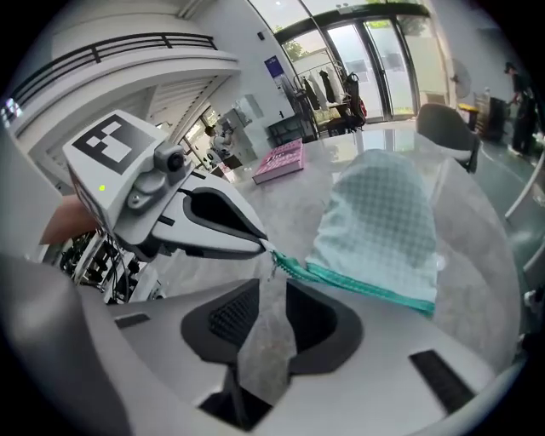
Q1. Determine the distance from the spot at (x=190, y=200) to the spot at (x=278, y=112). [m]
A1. about 3.436 m

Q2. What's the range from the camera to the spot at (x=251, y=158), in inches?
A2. about 132.1 in

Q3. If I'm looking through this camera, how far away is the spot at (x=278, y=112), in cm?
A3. about 256.3 cm

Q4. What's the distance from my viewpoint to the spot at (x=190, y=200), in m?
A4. about 0.107 m

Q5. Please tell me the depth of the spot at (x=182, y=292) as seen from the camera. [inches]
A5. about 8.7 in

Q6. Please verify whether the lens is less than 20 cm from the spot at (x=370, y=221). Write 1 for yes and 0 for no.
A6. 1

